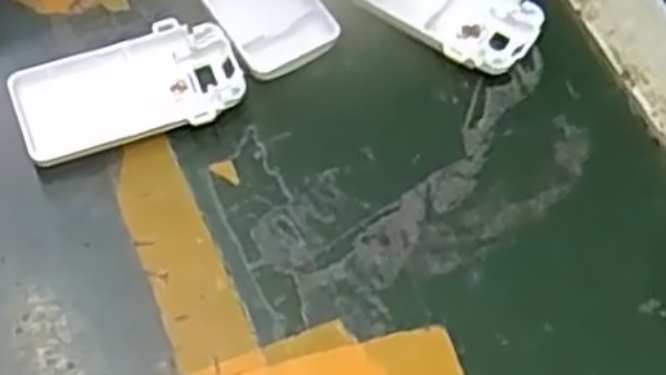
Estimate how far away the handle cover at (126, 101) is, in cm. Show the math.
Edge pixels: (19, 126), (235, 56)
Actual span ≈ 9.7 cm
Span in the image = √((235 - 19)² + (126 - 56)²) = 227 px
Focal length ≈ 1010 px
Distance = focal length · actual span / span in the image = 1010 · 9.7 / 227 = 43.2 cm
